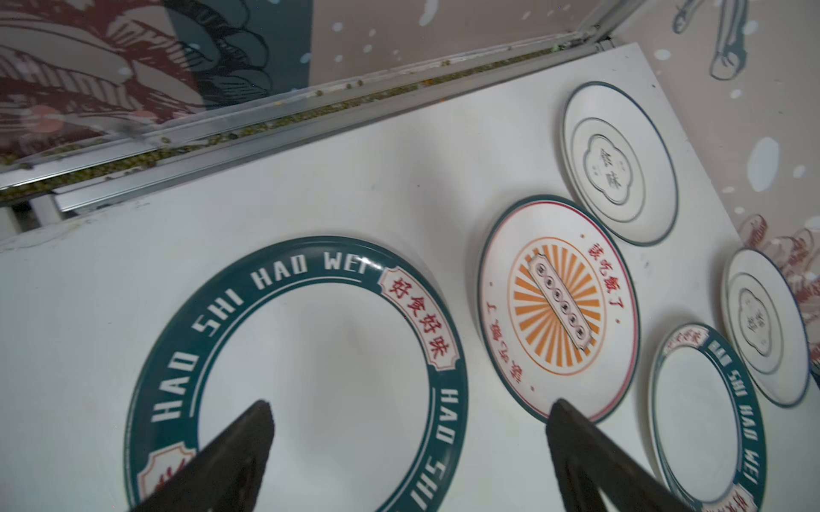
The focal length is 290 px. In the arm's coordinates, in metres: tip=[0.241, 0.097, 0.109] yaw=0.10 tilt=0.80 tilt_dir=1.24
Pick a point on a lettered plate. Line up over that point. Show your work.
Lettered plate: at (320, 329)
Spot straight below the gripper: (347, 371)
Offset right in the image: about -0.019 m
Offset up in the image: about 0.025 m
Image right, in the arm's axes = (cos(yaw), sin(yaw)) = (cos(0.10), sin(0.10)) = (0.995, 0.100)
Image up, in the arm's axes = (-sin(yaw), cos(yaw)) = (-0.100, 0.995)
Move = offset right * image right + offset up * image up = -0.019 * (0.995, 0.100) + 0.025 * (-0.100, 0.995) = (-0.021, 0.023) m
Goal = tip + move = (0.241, 0.097) + (-0.021, 0.023) = (0.220, 0.120) m
Length of the move = sqrt((-0.021)^2 + 0.023^2) = 0.031 m
Lined up to begin with (within 0.02 m)? 0.031 >= 0.02, so no
